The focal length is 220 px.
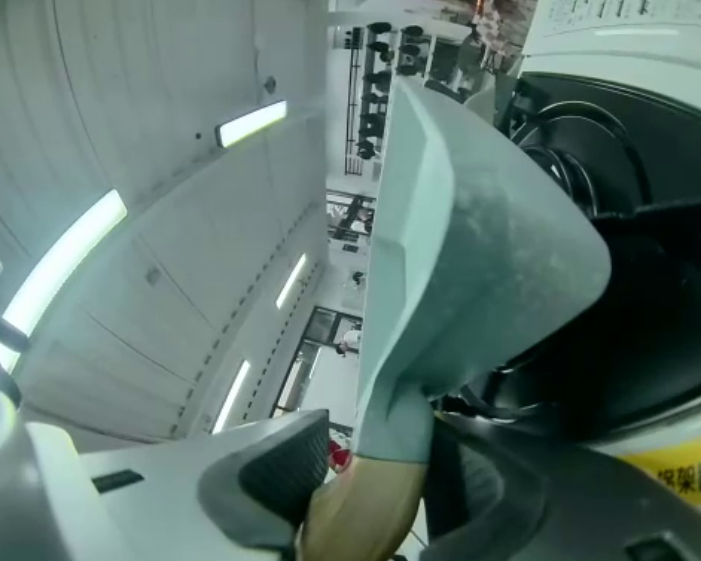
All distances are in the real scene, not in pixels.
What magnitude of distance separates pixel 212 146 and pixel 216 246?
1.059m

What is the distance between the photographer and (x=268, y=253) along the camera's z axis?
3.554m

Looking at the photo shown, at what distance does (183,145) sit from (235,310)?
2.123 metres

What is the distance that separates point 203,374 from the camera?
94.85 inches

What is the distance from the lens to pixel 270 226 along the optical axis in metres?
3.393

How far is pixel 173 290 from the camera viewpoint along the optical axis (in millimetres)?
1883

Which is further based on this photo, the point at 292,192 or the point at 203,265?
the point at 292,192

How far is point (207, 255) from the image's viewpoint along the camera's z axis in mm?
2274

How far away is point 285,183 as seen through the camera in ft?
11.235

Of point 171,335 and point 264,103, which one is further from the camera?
point 264,103

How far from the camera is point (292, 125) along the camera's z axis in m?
3.034

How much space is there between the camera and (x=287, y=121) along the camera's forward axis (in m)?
2.814

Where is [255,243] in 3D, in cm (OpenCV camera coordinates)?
(-136.9, -54.8, 313.8)

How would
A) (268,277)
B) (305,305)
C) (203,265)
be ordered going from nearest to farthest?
(203,265) < (268,277) < (305,305)

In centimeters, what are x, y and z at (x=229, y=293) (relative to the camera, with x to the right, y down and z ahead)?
(-159.5, 15.4, 280.4)

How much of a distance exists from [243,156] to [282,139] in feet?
2.848

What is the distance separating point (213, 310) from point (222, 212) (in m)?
1.158

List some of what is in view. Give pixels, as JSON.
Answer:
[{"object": "pan", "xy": [477, 238]}, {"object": "handle", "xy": [350, 521]}]
